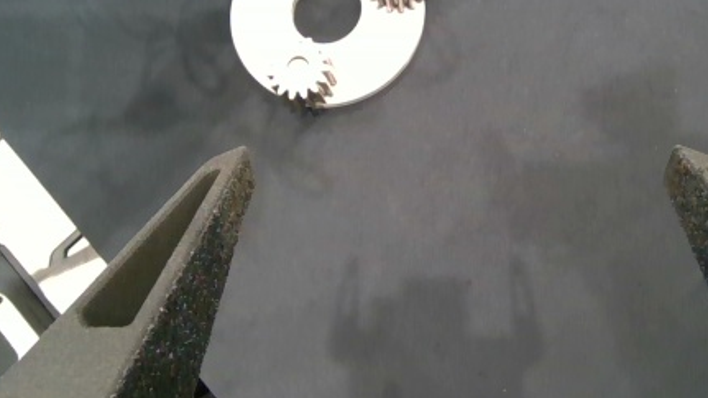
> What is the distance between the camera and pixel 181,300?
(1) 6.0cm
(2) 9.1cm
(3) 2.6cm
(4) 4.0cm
2
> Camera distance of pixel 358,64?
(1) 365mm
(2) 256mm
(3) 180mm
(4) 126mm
1
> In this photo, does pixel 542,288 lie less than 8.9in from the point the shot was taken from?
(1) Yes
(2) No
2
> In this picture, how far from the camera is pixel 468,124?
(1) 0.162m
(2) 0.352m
2
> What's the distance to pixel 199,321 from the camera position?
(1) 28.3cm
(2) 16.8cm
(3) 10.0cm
3
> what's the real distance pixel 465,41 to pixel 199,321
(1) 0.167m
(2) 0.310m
2
